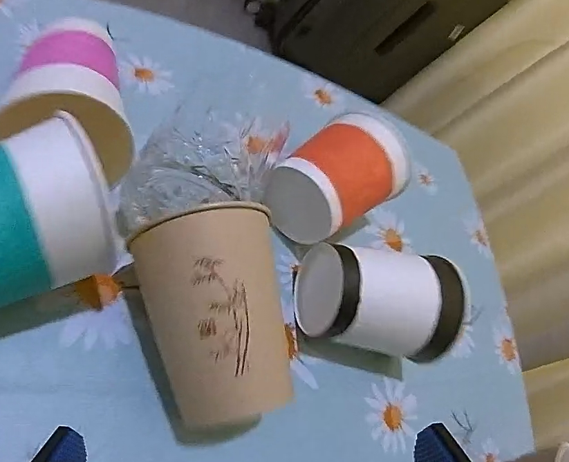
far object the spot at pixel [524, 288] vs the spot at pixel [227, 111]	The spot at pixel [524, 288]
closest to lens, the spot at pixel [184, 390] or the spot at pixel [402, 242]	The spot at pixel [184, 390]
the spot at pixel [534, 288] distance from lens	84.6 cm
straight-line distance the spot at pixel [534, 288] to the spot at pixel [386, 386]	75.6 cm
distance between the spot at pixel [524, 288] and the spot at pixel [353, 64]	73.0 cm
distance the spot at pixel [227, 111] to the spot at pixel [184, 390]	21.7 cm
the spot at pixel [353, 64] distance from viewpoint	113.1 cm
viewer distance to the spot at pixel [386, 386]	27.6 cm
